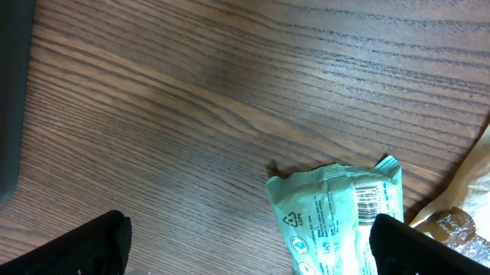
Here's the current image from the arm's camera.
The packet at (329, 201) lies roughly 0.076 metres from the fingertips.
